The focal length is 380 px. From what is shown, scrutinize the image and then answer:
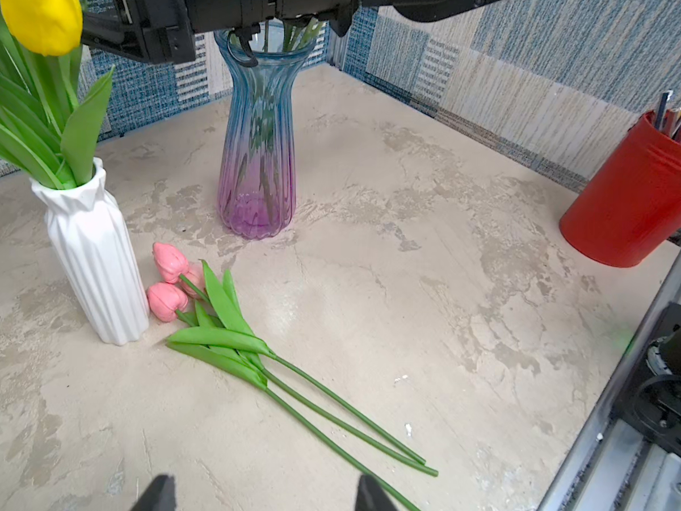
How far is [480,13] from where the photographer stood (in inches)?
29.75

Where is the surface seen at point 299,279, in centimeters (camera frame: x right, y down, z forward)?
(-5.5, 2.8, 47.0)

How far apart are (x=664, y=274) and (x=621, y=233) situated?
9.5cm

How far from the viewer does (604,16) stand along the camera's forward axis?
659 mm

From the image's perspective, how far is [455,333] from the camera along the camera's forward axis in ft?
1.519

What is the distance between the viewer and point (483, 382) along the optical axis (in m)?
0.427

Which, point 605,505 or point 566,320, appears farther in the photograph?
point 566,320

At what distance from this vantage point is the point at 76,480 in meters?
0.273

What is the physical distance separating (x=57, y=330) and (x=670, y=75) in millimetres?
856

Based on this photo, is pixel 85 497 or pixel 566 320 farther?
pixel 566 320

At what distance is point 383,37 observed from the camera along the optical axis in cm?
89.0

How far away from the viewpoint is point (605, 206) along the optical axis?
1.868 feet

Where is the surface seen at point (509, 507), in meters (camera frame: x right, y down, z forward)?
(0.140, 0.203, 0.349)

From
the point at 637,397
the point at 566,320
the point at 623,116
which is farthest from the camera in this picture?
the point at 623,116

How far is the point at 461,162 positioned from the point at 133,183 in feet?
1.787

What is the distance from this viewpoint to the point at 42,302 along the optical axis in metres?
0.370

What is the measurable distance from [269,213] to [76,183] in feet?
0.826

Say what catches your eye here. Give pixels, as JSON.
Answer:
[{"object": "glass vase", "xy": [261, 142]}]
